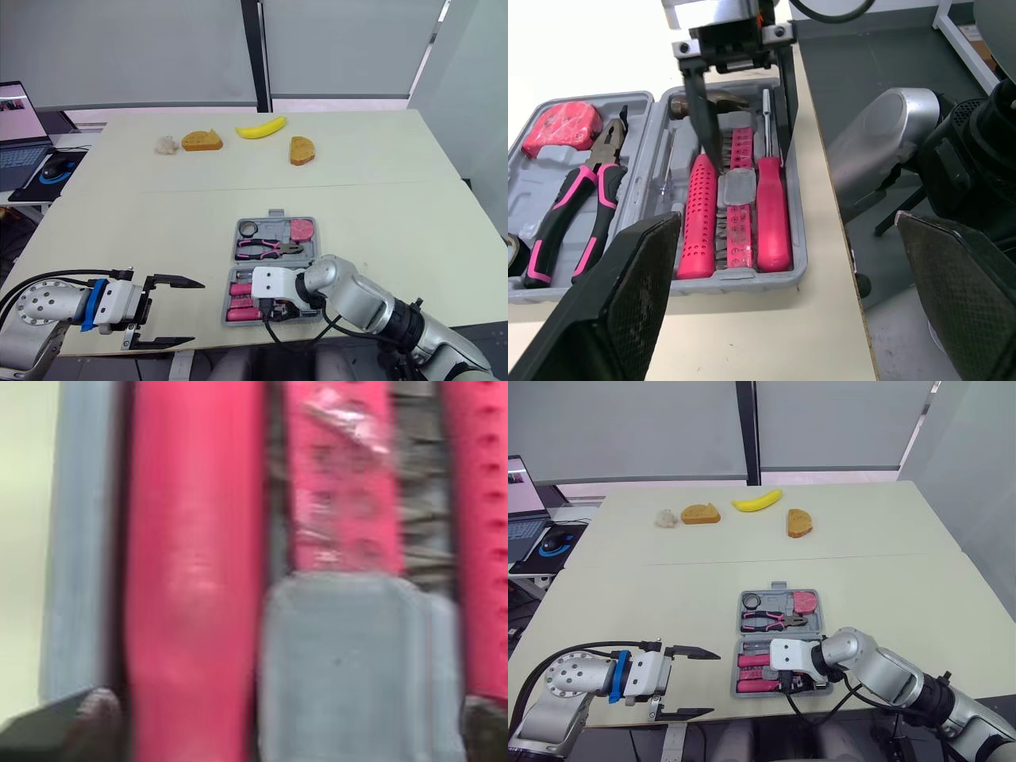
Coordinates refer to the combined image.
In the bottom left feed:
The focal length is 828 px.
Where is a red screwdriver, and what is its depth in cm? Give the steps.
Location: (191, 563)
Edge pixels: (133, 721), (248, 723)
Apparent span = √((248 − 133)² + (723 − 721)²) = 115 px
Physical span ≈ 1.6 cm
Distance = focal length × physical span / apparent span = 828 × 1.6 / 115 = 11.5 cm
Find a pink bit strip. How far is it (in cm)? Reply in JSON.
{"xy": [337, 563], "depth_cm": 12.2}
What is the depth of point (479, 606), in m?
0.117
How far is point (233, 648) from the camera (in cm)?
11.8
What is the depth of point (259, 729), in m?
0.120
